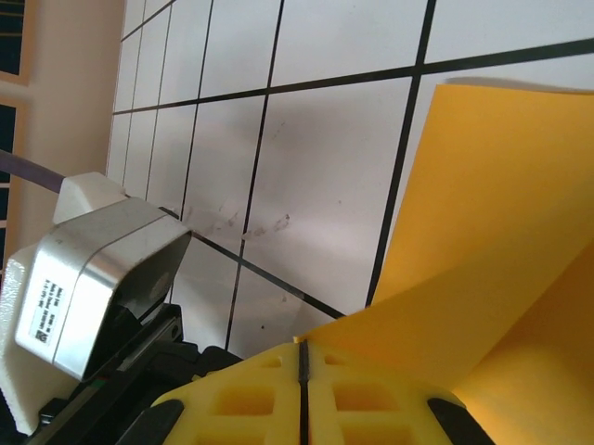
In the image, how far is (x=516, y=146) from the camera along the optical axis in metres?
0.10

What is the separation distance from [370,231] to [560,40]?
8.2cm

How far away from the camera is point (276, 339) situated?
0.19 metres

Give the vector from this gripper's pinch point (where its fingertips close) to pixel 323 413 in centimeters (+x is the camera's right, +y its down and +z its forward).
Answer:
(0.2, -0.4, -3.3)

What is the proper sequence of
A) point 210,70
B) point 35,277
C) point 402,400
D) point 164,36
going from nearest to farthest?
point 402,400 < point 35,277 < point 210,70 < point 164,36

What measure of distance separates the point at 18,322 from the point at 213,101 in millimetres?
203

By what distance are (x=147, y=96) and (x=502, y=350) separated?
40.5cm

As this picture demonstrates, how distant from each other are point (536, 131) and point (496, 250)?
1.37 inches

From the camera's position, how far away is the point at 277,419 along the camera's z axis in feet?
0.19

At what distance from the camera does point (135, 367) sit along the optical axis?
0.442ft

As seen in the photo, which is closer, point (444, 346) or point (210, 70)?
point (444, 346)

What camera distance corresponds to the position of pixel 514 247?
102mm

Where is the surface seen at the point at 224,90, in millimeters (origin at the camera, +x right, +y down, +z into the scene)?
(-50, -94, 251)

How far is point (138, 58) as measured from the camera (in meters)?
0.43

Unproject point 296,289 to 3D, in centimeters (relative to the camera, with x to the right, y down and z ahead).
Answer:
(0.0, 3.1, 17.9)

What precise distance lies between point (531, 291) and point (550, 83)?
0.06 m

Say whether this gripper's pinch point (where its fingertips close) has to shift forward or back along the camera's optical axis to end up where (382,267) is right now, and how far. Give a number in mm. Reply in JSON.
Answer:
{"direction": "forward", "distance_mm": 46}

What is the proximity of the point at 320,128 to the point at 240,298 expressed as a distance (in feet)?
0.36

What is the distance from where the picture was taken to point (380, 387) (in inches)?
2.75

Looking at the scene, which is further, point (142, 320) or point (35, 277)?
point (142, 320)

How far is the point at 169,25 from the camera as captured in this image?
350 millimetres

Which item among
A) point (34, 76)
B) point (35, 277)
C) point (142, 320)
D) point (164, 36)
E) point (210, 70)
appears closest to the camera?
point (35, 277)

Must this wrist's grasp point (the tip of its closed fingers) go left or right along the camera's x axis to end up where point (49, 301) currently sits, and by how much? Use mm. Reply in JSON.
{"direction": "left", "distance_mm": 66}

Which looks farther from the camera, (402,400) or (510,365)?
(510,365)

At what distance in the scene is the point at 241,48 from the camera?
9.29 inches

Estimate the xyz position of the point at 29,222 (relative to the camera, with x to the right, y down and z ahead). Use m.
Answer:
(-0.384, -0.006, 0.520)

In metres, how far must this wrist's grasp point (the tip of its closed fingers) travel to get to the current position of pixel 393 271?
0.06
